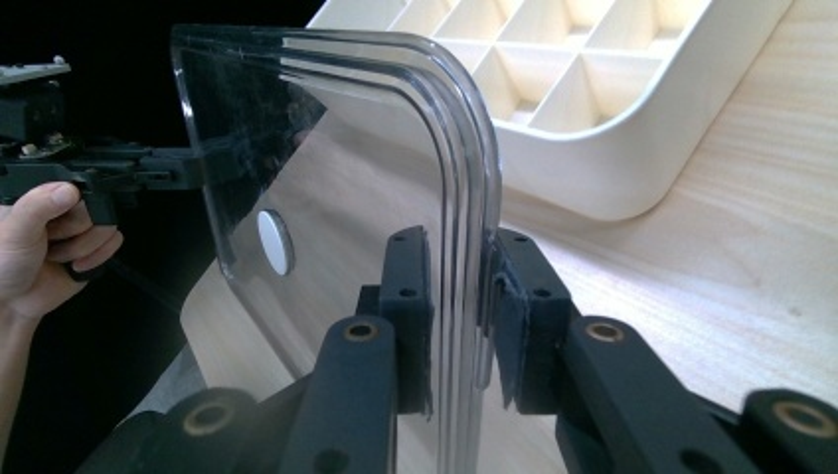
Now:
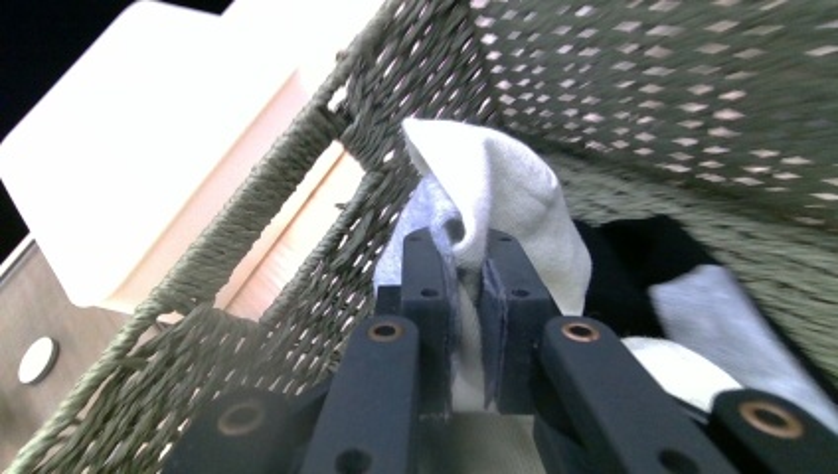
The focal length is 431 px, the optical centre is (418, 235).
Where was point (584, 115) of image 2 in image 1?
out of view
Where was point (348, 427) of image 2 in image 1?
on the gripper
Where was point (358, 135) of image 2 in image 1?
out of view
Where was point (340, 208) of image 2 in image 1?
out of view
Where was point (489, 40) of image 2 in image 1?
out of view
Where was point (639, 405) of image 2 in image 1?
on the gripper
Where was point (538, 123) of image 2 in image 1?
out of view
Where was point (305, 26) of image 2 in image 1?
out of view
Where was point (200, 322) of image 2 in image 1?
out of view
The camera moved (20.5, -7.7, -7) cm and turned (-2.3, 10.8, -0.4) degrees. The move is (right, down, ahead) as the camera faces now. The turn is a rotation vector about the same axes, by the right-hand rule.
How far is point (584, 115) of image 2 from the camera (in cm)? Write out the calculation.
In image 1: out of view, so can't triangulate
Estimated depth ≈ 20.9 cm
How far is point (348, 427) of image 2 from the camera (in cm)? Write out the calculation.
In image 1: it moves with the camera, so can't triangulate
Estimated depth ≈ 5.3 cm
